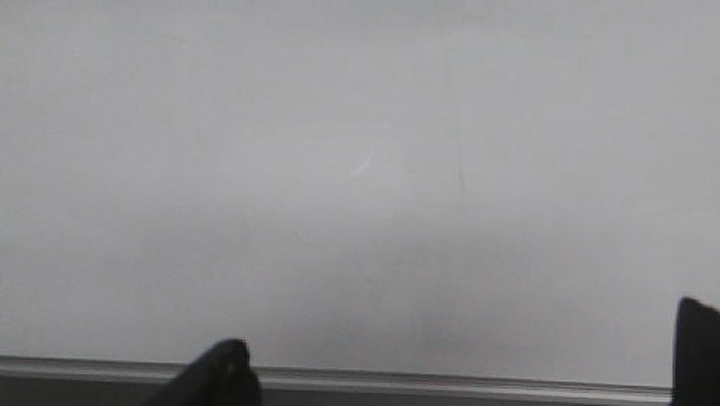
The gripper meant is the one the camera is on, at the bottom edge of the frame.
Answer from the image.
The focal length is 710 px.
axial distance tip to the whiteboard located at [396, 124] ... 217mm.
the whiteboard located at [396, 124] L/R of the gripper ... Left.
